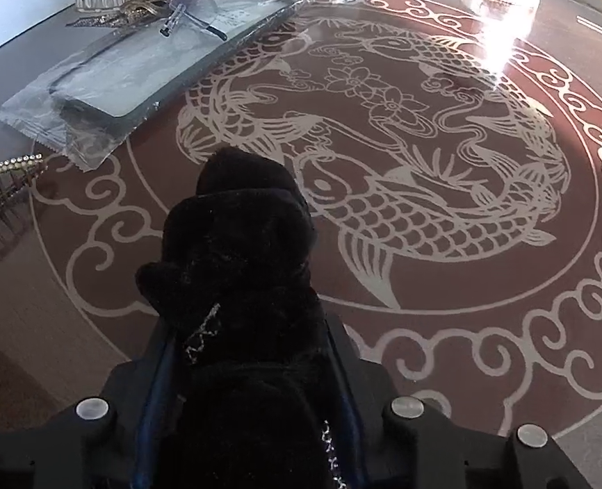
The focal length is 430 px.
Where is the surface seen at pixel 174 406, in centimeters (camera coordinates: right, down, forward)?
(-2.8, 3.7, 8.9)

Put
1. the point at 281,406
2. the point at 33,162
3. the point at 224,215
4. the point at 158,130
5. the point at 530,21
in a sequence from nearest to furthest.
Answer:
the point at 281,406 → the point at 224,215 → the point at 33,162 → the point at 158,130 → the point at 530,21

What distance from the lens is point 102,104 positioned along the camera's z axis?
18.8 cm

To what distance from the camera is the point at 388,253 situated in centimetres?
15.4

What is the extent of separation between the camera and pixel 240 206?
0.356ft

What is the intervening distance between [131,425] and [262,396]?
2.7 centimetres

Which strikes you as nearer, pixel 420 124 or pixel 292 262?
pixel 292 262

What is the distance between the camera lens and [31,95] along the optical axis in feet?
0.695

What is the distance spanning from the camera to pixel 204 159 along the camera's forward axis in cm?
18.0

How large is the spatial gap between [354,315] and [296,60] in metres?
0.160

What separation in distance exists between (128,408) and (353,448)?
0.044 meters

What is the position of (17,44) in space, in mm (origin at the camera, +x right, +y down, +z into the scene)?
(-225, -160, 261)

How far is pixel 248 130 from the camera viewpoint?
19.2 centimetres

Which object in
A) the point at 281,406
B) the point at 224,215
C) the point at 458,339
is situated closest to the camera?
the point at 281,406

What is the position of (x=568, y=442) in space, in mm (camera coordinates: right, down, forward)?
(91, 66, 111)

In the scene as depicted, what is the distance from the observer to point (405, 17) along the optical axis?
0.278 m

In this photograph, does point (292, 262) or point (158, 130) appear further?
point (158, 130)

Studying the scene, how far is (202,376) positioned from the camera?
91mm

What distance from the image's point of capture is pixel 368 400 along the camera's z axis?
0.276ft

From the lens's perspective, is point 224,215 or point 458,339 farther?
point 458,339

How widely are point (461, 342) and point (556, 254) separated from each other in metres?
0.063

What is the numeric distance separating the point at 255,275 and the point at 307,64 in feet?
0.542

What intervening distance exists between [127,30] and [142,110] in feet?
0.325
